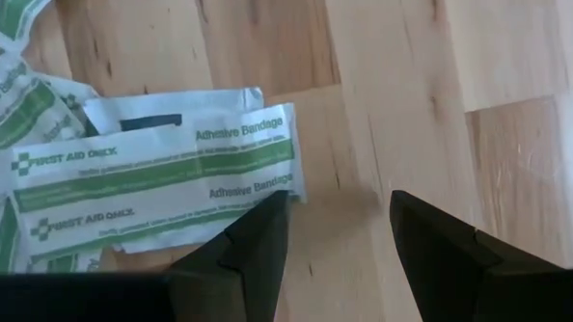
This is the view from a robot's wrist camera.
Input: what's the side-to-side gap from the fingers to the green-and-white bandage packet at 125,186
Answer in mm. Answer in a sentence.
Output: The side-to-side move that centers the gripper on the green-and-white bandage packet at 125,186 is 68 mm to the left.
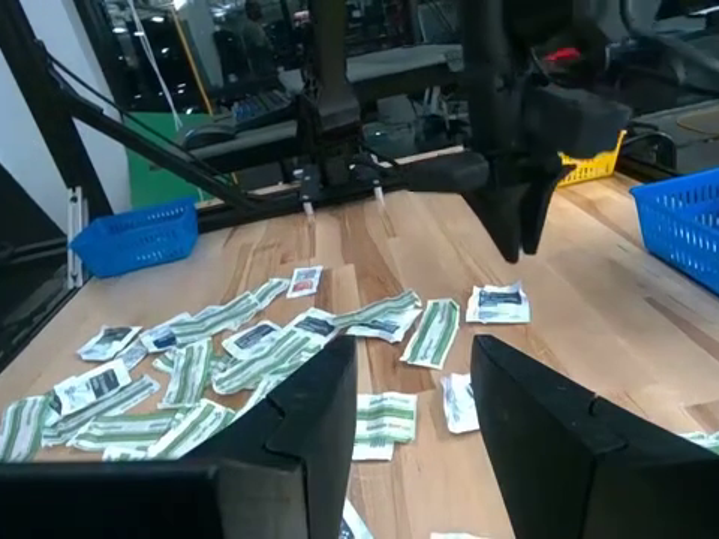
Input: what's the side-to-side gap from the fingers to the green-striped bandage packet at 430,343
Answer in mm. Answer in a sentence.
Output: The side-to-side move that centers the gripper on the green-striped bandage packet at 430,343 is 34 mm to the right.
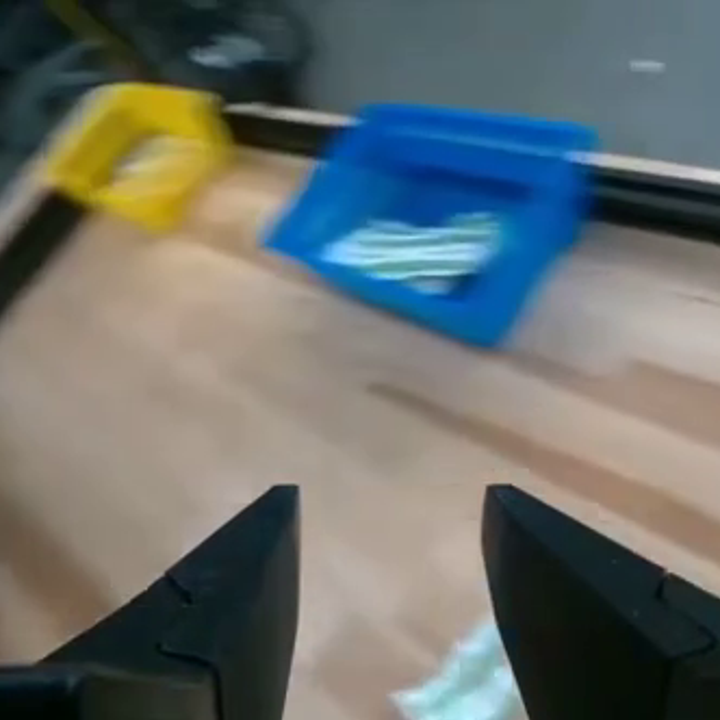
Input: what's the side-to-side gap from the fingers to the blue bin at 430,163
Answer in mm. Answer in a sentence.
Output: The side-to-side move that centers the gripper on the blue bin at 430,163 is 47 mm to the right.
